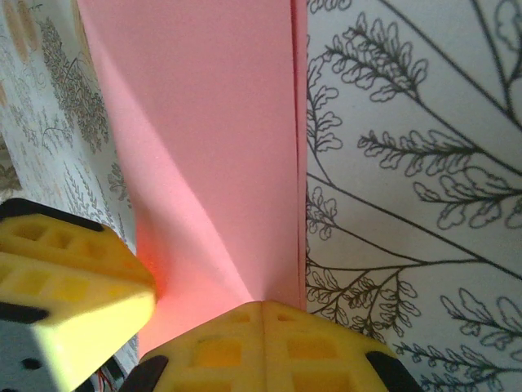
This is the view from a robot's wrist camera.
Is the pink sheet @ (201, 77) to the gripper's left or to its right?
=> left
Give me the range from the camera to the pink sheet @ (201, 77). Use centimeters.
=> 7.9 centimetres
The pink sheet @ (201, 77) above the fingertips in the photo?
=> yes
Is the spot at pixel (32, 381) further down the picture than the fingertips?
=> yes
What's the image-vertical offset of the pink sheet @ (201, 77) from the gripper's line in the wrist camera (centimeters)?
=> up: 6.5 centimetres
